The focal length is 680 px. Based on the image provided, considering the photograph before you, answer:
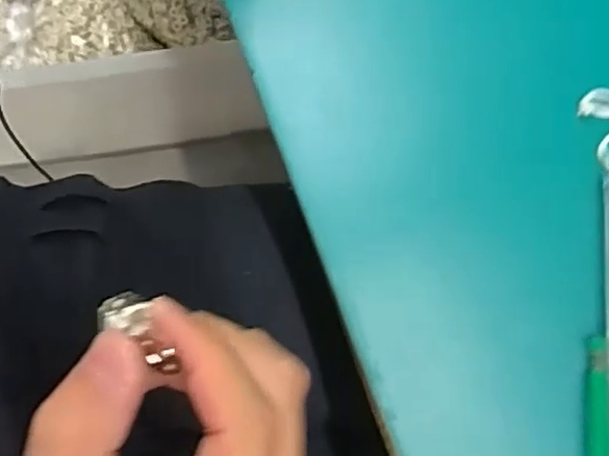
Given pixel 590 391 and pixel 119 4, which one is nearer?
pixel 590 391

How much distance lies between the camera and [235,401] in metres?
0.18

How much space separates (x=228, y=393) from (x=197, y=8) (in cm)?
85.2

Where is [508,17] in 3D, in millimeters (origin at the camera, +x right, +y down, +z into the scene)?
(111, -114, 363)

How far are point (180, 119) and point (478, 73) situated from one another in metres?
0.46

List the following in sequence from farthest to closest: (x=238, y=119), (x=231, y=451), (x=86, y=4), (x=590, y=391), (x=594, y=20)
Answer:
(x=86, y=4), (x=238, y=119), (x=594, y=20), (x=590, y=391), (x=231, y=451)

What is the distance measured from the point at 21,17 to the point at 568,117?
771mm

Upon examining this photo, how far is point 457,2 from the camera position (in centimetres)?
36.1

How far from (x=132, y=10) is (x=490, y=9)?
0.72m

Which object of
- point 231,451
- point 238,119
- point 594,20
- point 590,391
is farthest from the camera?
point 238,119

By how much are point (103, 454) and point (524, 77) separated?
30.0 centimetres

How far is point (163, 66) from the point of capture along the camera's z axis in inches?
25.13

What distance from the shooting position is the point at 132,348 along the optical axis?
18.5 centimetres

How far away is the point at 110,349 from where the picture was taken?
0.18 metres

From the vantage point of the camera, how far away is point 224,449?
0.18 meters

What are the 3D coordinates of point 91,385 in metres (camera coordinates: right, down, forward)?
(-0.056, 0.041, 0.180)

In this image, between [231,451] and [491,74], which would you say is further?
[491,74]

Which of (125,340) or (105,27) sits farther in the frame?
(105,27)

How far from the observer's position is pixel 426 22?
0.36 m

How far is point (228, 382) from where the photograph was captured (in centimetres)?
18.3

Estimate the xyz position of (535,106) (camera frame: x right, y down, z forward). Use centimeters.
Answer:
(13.2, -6.9, 38.2)

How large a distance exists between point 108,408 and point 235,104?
24.18 inches

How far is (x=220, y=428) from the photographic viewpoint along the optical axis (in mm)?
177
